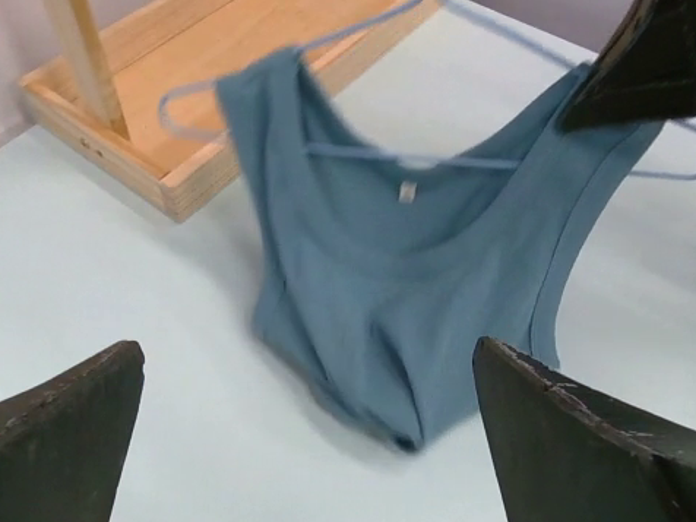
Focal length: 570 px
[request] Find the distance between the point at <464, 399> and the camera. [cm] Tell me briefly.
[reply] The point at <464, 399> sits about 42.0 centimeters away.
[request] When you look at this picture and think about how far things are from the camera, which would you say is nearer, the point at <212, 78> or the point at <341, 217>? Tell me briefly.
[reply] The point at <341, 217> is nearer.
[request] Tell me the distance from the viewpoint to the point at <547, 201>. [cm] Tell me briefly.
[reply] Estimated at 41.5 centimeters.
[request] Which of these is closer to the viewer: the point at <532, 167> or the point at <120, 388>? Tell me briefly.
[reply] The point at <120, 388>, by the look of it.
